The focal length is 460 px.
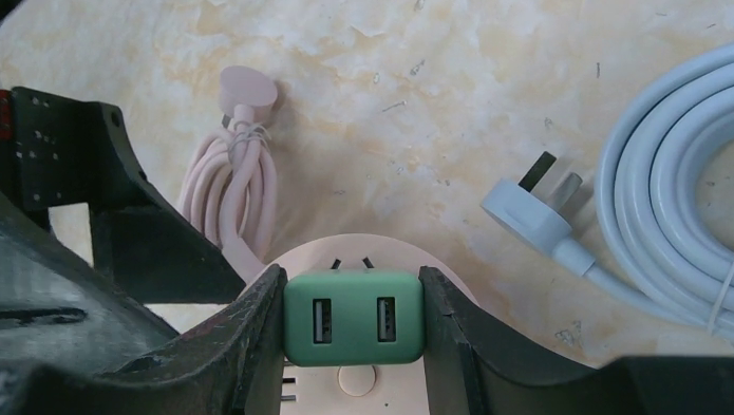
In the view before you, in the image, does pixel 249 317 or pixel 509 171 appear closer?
pixel 249 317

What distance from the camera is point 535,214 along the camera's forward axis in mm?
175

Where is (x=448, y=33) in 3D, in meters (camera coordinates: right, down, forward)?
(0.044, -0.093, 0.244)

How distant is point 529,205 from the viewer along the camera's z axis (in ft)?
0.579

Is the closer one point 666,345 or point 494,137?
point 666,345

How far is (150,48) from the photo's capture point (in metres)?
0.384

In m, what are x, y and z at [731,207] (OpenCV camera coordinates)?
(0.140, 0.000, 0.171)

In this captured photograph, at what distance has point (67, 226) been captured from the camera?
0.401 m

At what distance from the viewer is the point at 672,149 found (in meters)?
0.149

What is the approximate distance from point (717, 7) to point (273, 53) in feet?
0.798

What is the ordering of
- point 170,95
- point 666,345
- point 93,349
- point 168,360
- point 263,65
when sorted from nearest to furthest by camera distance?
point 168,360, point 93,349, point 666,345, point 263,65, point 170,95

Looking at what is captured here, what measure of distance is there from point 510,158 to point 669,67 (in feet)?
0.244

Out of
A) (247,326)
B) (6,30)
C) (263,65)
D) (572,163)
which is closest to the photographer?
(247,326)

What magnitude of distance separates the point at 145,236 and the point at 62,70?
0.344 metres

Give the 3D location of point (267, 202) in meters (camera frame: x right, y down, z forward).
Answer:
(-0.055, -0.003, 0.257)

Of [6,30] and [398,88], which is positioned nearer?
[398,88]

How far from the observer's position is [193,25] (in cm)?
35.8

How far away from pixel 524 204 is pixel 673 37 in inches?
3.91

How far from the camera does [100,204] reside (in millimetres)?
217

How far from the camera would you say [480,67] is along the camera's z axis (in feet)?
0.761

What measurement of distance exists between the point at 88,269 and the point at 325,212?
5.60 inches

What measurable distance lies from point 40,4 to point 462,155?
1.737 feet

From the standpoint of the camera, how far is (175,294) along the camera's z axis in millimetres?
221
